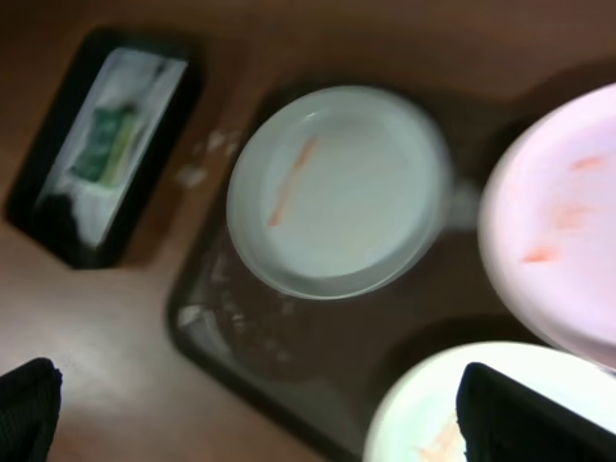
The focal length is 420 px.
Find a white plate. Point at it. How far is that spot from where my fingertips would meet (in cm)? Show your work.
Where the fingertips would meet: pixel (255, 382), depth ≈ 9.5 cm
White plate: pixel (342, 181), depth ≈ 36.3 cm
Ahead = object depth − fingertip depth = 36.3 − 9.5 = 26.8 cm
Right of the fingertips ≈ 7.4 cm
Down from the fingertips ≈ -7.7 cm
Total distance = √(ahead² + right² + down²) = √(26.8² + 7.4² + (-7.7)²) = 28.8 cm
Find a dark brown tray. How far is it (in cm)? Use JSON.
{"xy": [309, 357], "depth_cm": 34.4}
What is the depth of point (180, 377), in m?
0.399
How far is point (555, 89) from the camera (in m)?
0.304
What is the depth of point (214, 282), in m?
0.403
